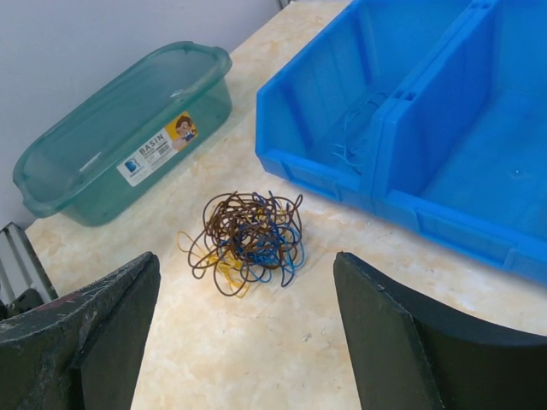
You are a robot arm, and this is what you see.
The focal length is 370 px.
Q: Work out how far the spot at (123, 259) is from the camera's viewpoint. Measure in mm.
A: about 471 mm
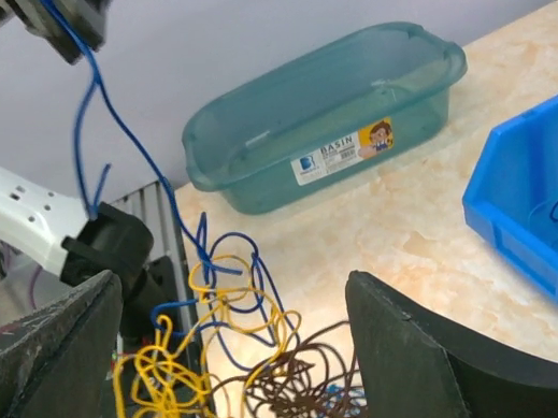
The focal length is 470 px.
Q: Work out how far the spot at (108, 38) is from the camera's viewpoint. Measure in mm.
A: about 639 mm
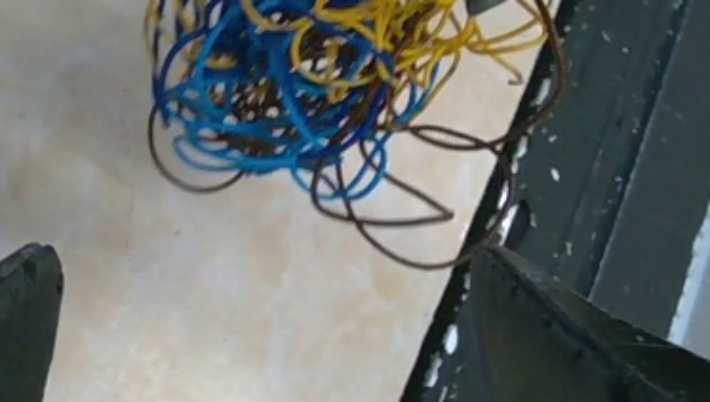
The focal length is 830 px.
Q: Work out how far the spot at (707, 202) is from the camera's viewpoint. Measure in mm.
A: about 443 mm
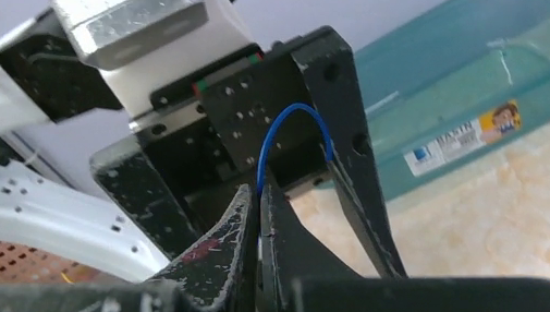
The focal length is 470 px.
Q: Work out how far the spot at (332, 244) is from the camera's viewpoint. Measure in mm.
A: about 564 mm
